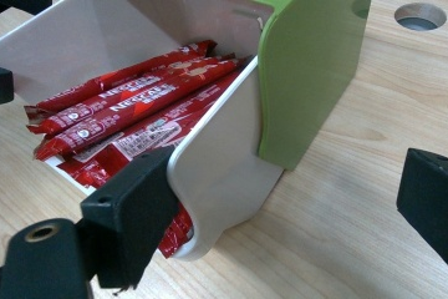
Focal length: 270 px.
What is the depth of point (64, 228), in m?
0.060
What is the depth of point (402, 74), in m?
0.245
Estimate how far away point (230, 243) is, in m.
0.183
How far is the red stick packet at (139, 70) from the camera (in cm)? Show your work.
Actual size ≈ 12.5 cm
Edges: (27, 115), (213, 41)
Apparent size = √((213 − 27)² + (115 − 41)²) = 200 px
Distance from the camera = focal length × actual size / apparent size = 270 × 12.5 / 200 = 16.9 cm
